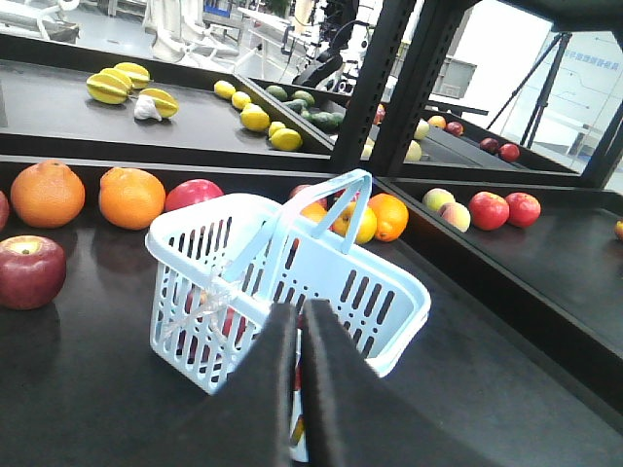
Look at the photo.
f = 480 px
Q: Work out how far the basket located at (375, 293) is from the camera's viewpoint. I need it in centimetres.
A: 55.2 centimetres.
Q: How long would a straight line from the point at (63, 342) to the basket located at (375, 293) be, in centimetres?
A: 33.7 centimetres.
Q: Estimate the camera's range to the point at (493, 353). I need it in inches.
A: 28.0 inches.
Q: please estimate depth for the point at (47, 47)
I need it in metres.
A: 1.313 metres.
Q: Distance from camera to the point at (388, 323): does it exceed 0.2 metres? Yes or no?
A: Yes.
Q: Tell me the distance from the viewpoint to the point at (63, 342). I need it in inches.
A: 19.7 inches.
